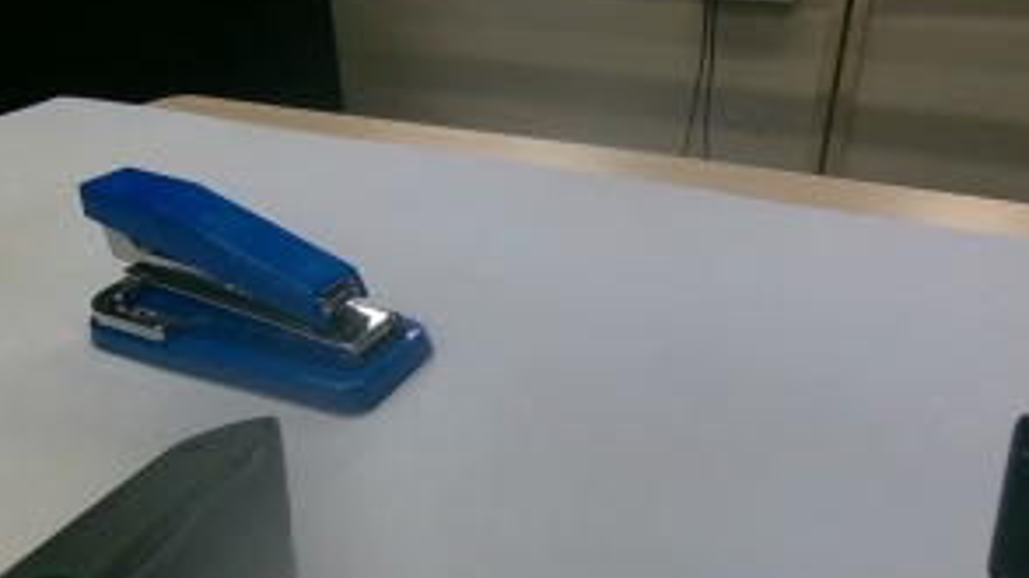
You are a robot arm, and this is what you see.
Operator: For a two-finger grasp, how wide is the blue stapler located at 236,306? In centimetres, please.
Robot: 5.8
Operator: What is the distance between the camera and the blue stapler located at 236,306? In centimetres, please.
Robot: 26.9
